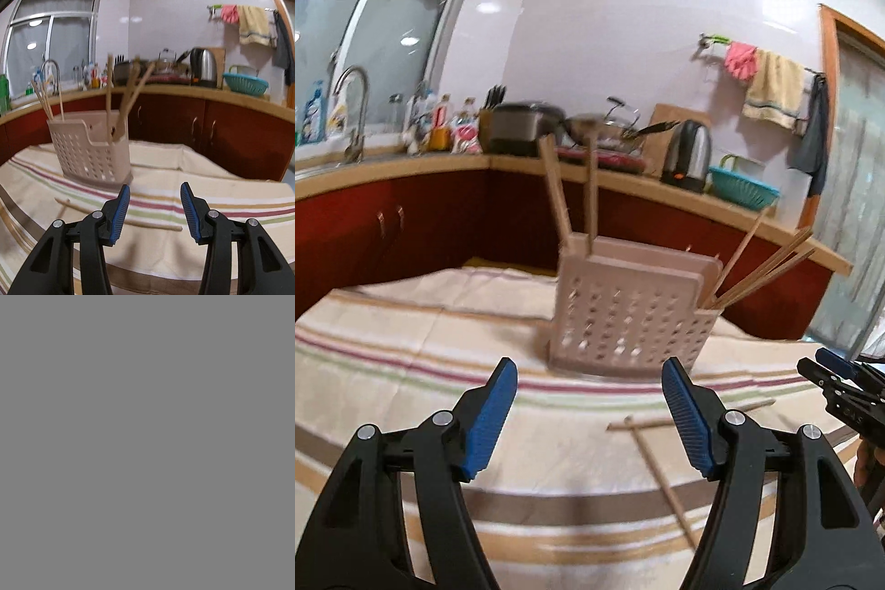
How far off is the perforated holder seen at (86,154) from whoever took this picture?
Roughly 227 millimetres from the viewpoint.

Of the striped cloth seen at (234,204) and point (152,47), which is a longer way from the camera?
Point (152,47) is the more distant one.

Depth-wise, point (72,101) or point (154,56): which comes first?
The closer one is point (72,101).

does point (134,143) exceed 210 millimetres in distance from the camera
yes

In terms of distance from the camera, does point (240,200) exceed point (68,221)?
yes

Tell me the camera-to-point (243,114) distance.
The camera is 380 millimetres from point (243,114).

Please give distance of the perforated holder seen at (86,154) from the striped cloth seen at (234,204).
The distance is about 284 millimetres.

